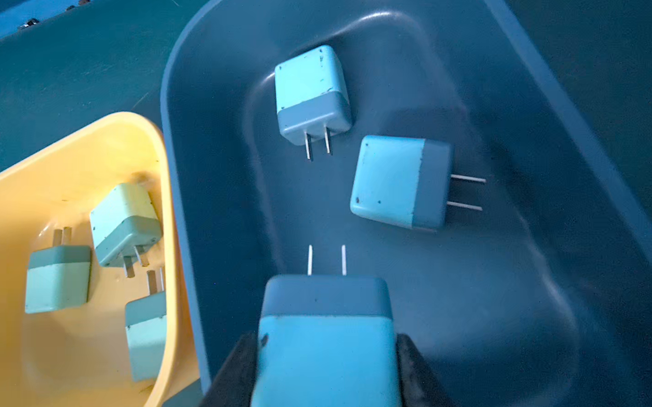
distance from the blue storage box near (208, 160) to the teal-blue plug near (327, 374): 14.1 centimetres
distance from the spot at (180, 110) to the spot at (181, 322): 10.6 centimetres
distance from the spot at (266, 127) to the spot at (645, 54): 20.4 centimetres
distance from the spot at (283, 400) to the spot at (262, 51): 19.3 centimetres
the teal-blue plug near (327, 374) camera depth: 6.8 centimetres
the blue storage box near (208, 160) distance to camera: 17.7 centimetres
